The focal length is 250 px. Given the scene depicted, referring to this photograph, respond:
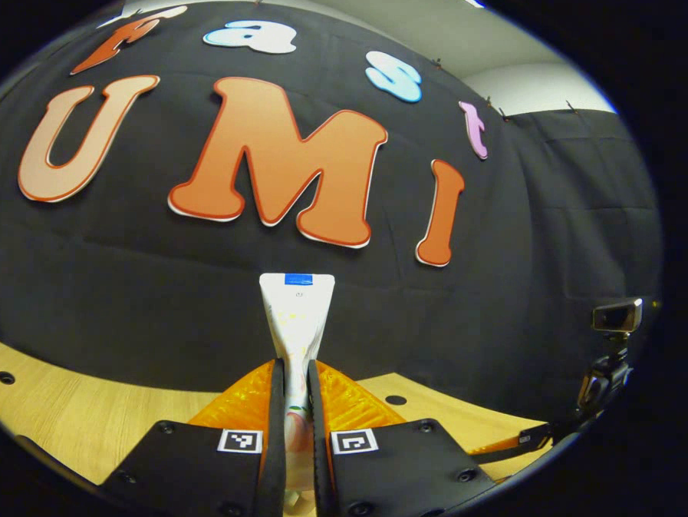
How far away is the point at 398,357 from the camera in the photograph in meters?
0.636

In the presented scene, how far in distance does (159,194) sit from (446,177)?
721 mm

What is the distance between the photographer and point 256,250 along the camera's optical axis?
408mm

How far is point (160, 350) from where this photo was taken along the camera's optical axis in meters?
0.323

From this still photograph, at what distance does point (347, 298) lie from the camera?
505 millimetres

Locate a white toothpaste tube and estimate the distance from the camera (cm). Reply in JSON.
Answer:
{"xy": [296, 316], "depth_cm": 13.9}

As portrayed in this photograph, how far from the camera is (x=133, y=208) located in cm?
27.4

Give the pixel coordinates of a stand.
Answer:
[610, 339]

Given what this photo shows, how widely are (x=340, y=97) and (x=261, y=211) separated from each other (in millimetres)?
367

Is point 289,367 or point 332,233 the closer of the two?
point 289,367

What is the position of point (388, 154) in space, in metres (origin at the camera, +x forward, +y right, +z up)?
(0.533, 0.116, 0.276)

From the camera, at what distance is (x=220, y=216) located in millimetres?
358

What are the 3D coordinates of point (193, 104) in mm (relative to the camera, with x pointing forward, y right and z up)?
(298, -251, 323)

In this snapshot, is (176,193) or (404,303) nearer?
(176,193)

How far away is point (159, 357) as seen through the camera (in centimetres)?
32.2

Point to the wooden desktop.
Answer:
(67, 409)

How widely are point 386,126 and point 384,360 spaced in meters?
0.679

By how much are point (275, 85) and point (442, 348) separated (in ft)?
3.126

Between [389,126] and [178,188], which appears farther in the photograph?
[389,126]

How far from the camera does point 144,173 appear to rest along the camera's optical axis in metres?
0.276
